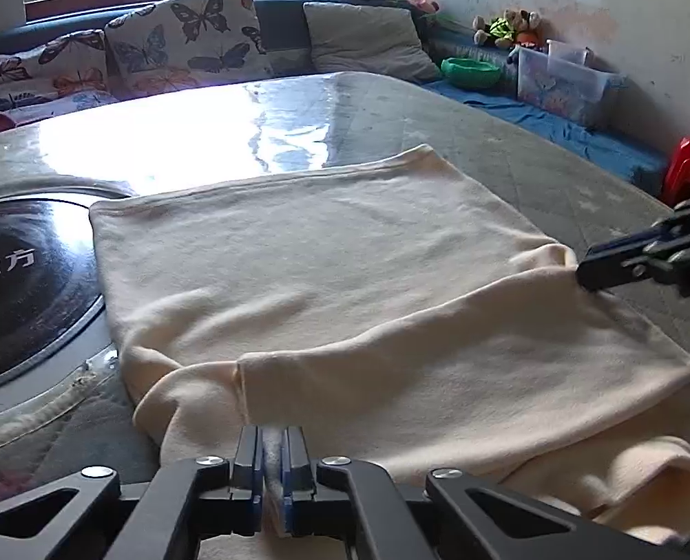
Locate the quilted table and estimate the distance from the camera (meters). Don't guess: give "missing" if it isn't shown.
(406,106), 0.6 m

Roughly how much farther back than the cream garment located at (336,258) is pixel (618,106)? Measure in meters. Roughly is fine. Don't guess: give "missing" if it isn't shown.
My estimate is 1.7 m.

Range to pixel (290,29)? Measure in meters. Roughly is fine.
Depth: 2.1 m.

